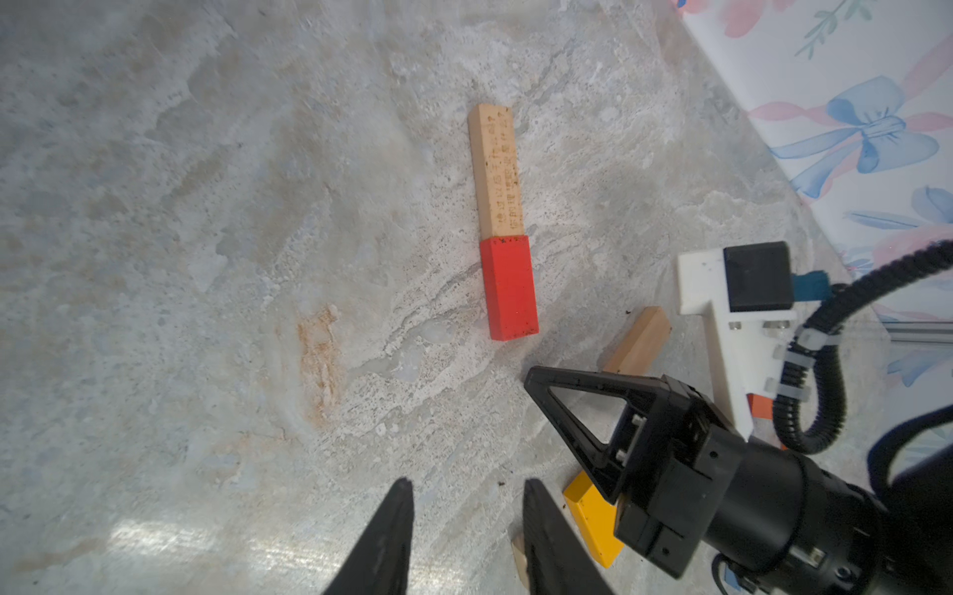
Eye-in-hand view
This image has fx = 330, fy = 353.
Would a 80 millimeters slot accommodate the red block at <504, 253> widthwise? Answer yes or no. Yes
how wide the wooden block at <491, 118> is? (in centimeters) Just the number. 2.7
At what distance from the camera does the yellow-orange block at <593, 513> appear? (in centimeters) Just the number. 23.4
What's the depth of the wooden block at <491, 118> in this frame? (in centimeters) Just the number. 19.9
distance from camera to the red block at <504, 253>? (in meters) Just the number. 0.202
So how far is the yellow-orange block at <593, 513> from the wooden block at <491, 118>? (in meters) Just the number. 0.255
